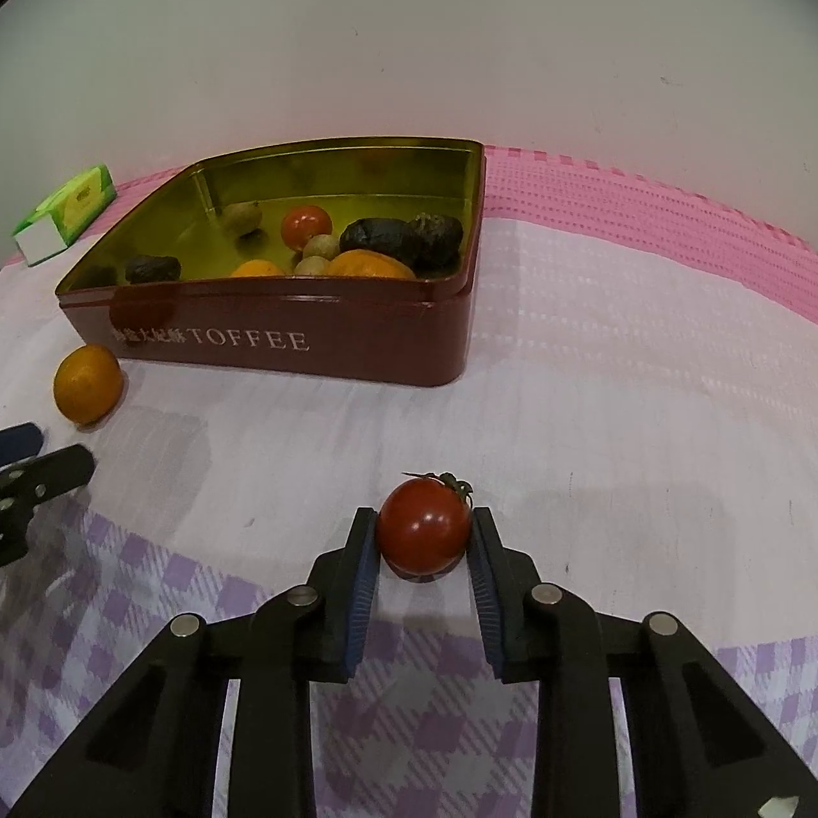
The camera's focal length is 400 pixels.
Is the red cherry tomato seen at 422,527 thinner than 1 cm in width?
no
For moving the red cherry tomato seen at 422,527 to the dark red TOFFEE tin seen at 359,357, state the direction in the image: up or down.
up
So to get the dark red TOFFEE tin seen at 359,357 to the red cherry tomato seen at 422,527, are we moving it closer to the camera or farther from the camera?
closer
